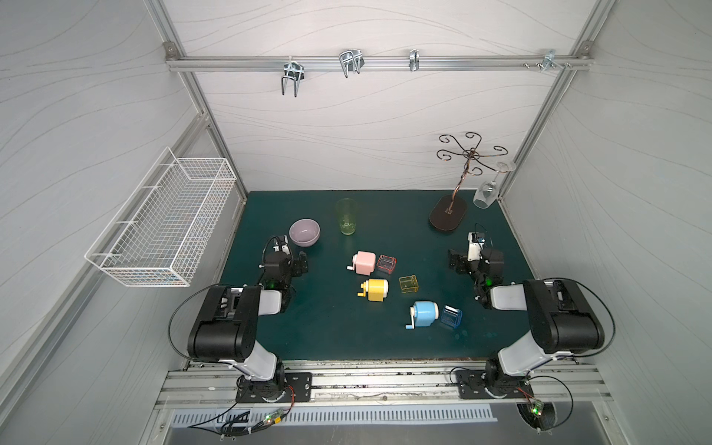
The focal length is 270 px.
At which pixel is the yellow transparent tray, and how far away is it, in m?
(411, 282), 0.966 m
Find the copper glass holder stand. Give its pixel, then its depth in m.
(450, 211), 1.144 m
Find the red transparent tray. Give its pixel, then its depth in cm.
(387, 266), 99.5 cm
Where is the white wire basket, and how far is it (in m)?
(178, 207), 0.756 m
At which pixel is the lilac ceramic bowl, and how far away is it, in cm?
(305, 232), 104.7 cm
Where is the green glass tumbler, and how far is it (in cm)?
(347, 216), 101.5 cm
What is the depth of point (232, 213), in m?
1.192
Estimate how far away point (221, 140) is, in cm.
103.2
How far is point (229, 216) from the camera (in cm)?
117.1
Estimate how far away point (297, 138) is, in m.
1.093
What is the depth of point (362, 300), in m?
0.921
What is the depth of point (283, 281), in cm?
74.5
